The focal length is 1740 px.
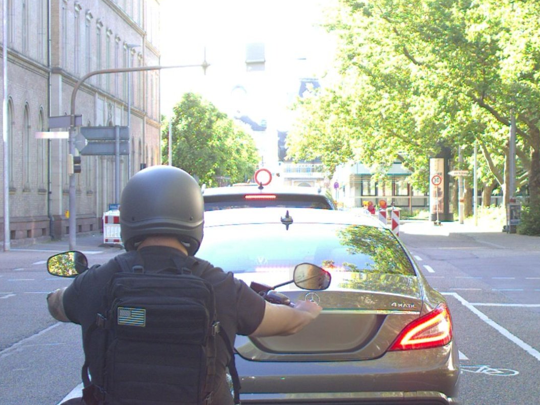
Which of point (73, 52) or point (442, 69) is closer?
point (73, 52)

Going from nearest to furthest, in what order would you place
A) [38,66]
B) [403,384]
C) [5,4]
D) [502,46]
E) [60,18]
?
[403,384]
[5,4]
[38,66]
[60,18]
[502,46]

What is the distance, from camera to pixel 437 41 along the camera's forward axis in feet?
254

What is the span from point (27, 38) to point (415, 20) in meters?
24.7

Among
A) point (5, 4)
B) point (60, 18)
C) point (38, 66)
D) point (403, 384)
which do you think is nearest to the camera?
point (403, 384)

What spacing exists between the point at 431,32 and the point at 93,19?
53.7 ft

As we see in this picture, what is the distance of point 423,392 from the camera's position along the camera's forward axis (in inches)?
359

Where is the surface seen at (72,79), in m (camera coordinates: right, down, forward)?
(-6.88, -4.27, 60.98)

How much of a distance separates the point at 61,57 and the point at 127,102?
51.9ft

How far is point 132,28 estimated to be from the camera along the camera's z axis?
7900 cm

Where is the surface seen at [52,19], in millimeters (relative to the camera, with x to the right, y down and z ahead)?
(-7265, -6099, 58452)

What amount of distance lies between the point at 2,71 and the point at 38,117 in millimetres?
6128

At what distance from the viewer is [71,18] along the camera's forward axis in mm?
60986

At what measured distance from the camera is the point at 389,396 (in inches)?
358

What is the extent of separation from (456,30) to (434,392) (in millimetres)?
62332

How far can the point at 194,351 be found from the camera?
487 cm

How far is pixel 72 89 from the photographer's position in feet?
200

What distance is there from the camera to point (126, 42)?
252ft

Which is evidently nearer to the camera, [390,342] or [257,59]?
[390,342]

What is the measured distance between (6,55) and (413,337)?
42.2m

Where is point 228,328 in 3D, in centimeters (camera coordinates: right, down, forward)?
(-12, 37, 508)

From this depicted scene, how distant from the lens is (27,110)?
5413cm

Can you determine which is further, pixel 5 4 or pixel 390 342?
pixel 5 4
